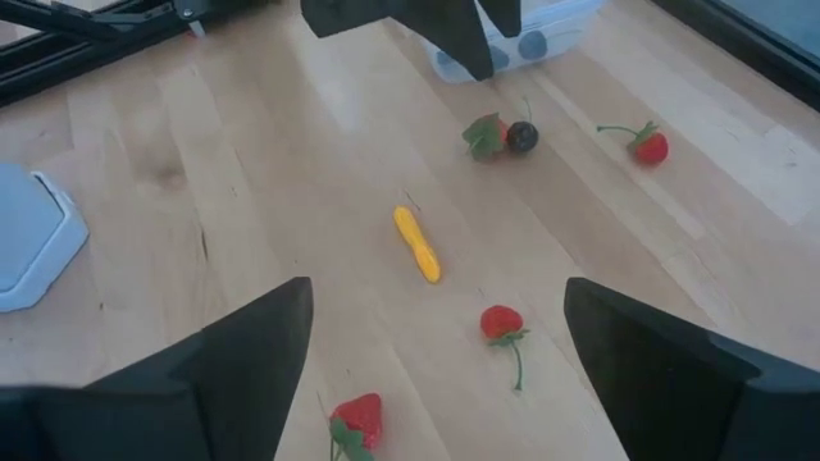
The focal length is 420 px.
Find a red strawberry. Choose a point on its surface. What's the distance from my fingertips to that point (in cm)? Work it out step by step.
Where the fingertips would meet: at (450, 298), depth ≈ 10.9 cm
Red strawberry: at (356, 415), depth ≈ 23.9 cm
Ahead = object depth - fingertip depth = 23.9 - 10.9 = 13.0 cm
Right of the fingertips ≈ -4.1 cm
Down from the fingertips ≈ 9.0 cm
Distance = sqrt(ahead^2 + right^2 + down^2) = sqrt(13.0^2 + (-4.1)^2 + 9.0^2) = 16.3 cm
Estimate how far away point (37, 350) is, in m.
0.312
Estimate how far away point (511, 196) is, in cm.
32.6
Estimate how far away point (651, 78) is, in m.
0.365
